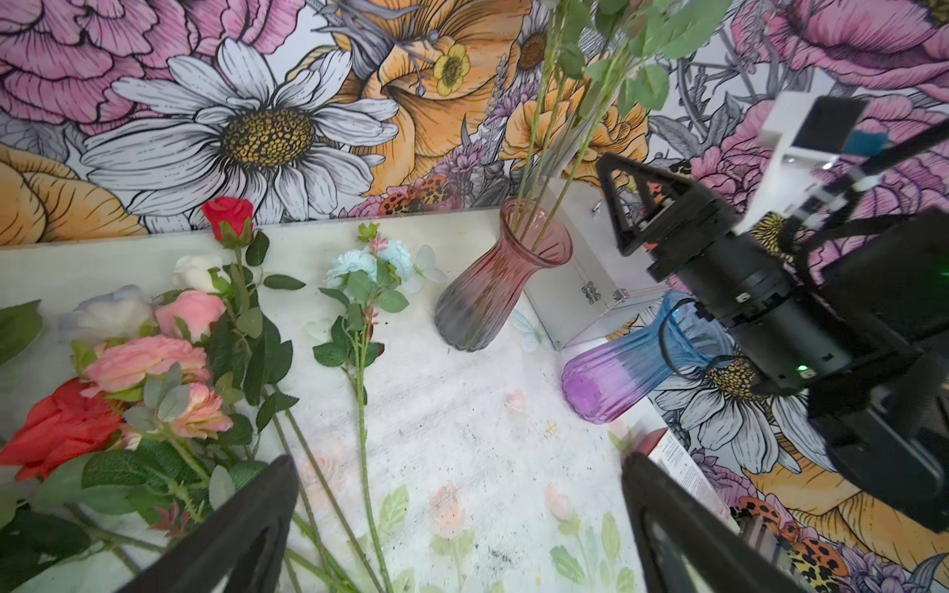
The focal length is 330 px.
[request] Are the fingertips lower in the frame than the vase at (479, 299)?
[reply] Yes.
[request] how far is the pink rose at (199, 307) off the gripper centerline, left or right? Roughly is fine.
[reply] It's 28 cm to the left.
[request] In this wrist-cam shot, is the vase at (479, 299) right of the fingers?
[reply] yes
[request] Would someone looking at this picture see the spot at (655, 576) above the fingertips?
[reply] No.
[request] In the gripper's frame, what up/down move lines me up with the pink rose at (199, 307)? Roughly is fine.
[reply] Go 9 cm down.
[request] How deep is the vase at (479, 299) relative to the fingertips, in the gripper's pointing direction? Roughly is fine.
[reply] It's 33 cm.
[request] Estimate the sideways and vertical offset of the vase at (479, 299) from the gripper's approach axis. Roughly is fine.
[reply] You'd move 2 cm to the right and 13 cm down.
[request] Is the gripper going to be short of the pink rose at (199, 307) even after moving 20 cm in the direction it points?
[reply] yes
